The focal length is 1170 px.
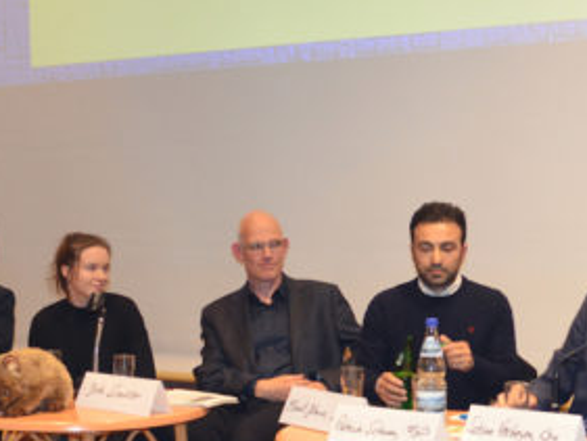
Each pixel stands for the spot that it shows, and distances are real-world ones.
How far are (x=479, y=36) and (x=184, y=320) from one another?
5.40 feet

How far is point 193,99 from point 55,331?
1.40m

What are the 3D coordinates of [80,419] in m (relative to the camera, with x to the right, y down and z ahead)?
(-0.53, 0.50, 2.90)

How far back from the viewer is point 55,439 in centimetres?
325

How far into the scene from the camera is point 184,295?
4.78 metres

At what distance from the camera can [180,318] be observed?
15.7 ft

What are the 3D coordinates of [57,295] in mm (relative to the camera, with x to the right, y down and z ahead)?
(-1042, 331, 5125)

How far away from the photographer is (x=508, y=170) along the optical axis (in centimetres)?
407

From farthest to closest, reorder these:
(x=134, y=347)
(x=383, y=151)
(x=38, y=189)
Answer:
1. (x=38, y=189)
2. (x=383, y=151)
3. (x=134, y=347)

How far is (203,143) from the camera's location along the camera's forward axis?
470 centimetres

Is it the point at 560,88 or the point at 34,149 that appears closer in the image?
the point at 560,88

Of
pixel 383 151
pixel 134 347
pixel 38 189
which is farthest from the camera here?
pixel 38 189

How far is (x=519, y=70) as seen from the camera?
4.06 meters

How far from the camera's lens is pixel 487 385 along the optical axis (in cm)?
331

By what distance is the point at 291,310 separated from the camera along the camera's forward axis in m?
3.66

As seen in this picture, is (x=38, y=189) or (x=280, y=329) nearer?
(x=280, y=329)

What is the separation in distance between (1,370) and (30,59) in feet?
8.20

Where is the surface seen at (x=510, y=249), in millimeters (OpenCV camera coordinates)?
(740, 102, 4067)

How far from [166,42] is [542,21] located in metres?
1.54

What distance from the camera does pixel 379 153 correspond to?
432 cm

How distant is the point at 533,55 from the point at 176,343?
185 centimetres

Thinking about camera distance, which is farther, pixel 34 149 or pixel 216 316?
pixel 34 149

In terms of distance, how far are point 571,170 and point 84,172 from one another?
2098 millimetres
